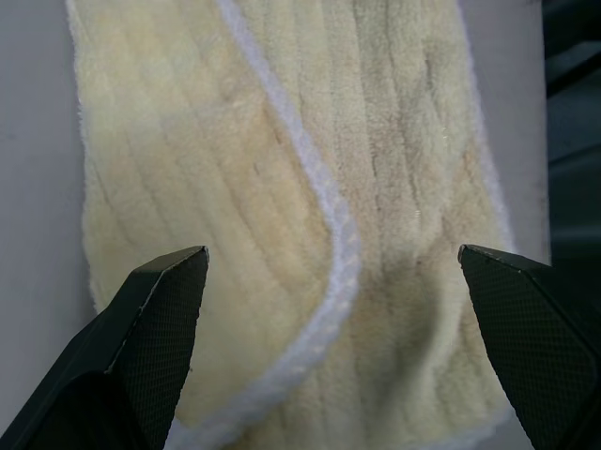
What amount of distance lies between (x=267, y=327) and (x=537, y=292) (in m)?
0.075

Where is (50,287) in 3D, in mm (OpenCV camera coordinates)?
(-88, 22, 130)

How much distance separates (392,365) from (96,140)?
132 millimetres

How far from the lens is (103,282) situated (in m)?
0.126

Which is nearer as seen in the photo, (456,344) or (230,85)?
(456,344)

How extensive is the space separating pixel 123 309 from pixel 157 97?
99 mm

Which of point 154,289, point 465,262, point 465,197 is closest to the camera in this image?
point 154,289

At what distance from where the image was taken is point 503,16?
0.462ft

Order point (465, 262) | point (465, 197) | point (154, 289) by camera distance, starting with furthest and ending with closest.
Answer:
point (465, 197) > point (465, 262) > point (154, 289)

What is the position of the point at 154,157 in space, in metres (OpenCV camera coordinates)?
(-0.052, -0.025, 0.133)

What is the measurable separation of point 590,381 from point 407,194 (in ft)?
0.248

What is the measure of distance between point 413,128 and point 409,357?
76mm

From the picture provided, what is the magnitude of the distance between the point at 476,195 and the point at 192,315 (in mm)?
96

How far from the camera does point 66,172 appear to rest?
0.458 ft

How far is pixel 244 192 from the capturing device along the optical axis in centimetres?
12.8

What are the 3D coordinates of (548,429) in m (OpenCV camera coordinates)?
(0.045, 0.037, 0.066)

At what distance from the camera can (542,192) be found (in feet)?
0.409

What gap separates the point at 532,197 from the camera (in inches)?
4.89

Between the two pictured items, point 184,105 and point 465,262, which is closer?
point 465,262

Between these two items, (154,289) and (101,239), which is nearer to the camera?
(154,289)

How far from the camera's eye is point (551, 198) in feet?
0.407

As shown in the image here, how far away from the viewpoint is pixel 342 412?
0.110 metres

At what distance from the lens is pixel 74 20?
15.2cm
